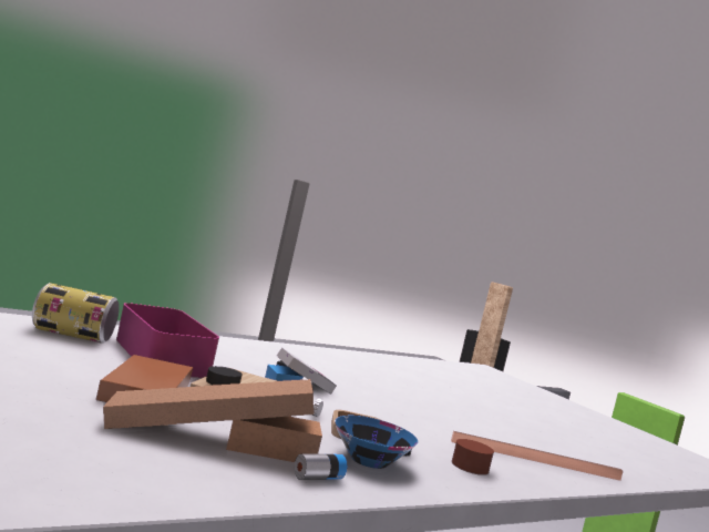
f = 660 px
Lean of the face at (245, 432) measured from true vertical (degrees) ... 0 deg
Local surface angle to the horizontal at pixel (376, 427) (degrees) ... 55 deg
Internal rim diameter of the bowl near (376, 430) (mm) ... 100 millimetres
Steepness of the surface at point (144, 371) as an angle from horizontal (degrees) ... 0 deg
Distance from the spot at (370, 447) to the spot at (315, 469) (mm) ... 86 millimetres
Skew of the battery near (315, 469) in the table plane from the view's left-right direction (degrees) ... 32 deg
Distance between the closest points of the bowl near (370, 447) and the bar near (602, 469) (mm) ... 149 millimetres
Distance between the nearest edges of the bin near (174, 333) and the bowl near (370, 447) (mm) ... 262 millimetres
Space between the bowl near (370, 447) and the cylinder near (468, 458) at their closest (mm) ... 75 millimetres
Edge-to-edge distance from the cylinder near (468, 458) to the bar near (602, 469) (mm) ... 66 millimetres
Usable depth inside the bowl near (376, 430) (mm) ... 29 millimetres
